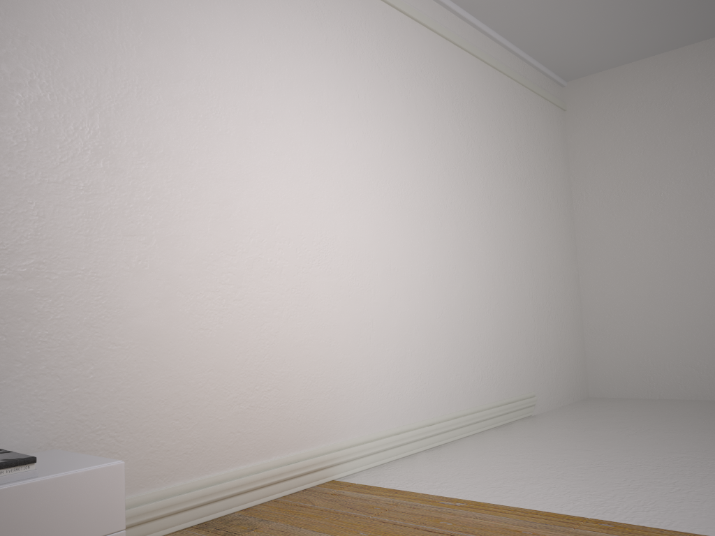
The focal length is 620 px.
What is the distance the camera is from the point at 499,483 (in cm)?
303

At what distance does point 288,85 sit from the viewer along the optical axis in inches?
130

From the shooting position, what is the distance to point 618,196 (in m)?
6.02

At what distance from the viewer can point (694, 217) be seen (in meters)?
5.58

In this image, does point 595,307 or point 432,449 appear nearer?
point 432,449

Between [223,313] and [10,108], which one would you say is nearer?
[10,108]

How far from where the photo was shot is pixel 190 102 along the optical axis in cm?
279

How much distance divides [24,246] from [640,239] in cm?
523

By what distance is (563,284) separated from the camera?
19.4 feet

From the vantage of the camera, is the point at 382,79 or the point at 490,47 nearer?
the point at 382,79

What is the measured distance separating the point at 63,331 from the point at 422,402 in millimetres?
2275

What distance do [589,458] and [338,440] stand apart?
141 centimetres

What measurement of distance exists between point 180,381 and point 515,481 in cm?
167

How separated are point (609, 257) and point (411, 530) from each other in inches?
172

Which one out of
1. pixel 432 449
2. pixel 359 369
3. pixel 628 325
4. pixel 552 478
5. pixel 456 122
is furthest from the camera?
pixel 628 325

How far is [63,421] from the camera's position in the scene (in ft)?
7.30

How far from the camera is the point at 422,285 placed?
4072 mm

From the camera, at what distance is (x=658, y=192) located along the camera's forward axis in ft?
19.0

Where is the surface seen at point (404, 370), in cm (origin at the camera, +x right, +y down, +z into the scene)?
(14, 63, 382)

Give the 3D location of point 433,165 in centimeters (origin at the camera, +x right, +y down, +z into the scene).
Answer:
(36, -72, 433)

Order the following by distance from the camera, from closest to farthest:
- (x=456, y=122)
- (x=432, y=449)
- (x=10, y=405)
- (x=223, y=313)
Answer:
(x=10, y=405)
(x=223, y=313)
(x=432, y=449)
(x=456, y=122)

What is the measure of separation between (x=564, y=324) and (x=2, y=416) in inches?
189

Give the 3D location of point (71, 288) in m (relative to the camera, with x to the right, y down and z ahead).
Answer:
(-1.15, 0.07, 2.30)
